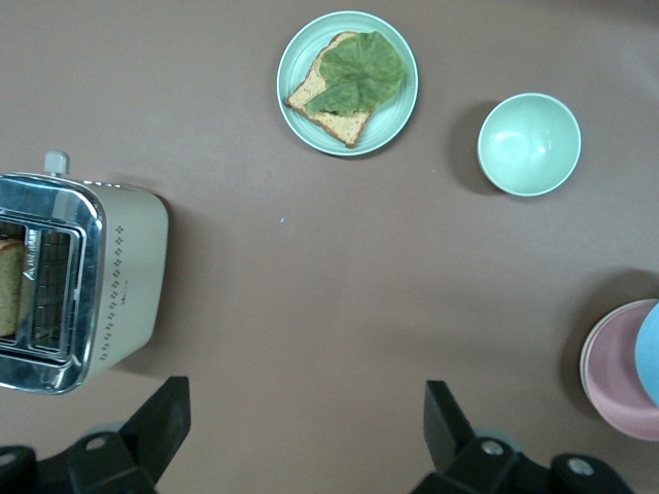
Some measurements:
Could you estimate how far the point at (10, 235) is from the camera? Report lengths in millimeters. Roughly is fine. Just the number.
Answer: 455
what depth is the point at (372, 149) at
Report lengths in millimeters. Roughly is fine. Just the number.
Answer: 569
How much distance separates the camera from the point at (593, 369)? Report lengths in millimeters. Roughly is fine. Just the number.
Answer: 580
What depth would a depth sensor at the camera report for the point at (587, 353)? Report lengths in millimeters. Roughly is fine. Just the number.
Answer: 576
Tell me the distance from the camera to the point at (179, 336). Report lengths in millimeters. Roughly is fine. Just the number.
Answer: 626
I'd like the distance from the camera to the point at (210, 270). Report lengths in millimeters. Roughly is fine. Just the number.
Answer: 614
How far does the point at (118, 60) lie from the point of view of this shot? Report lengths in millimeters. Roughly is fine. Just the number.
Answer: 591
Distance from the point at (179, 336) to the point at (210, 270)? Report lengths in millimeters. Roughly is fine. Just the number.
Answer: 117
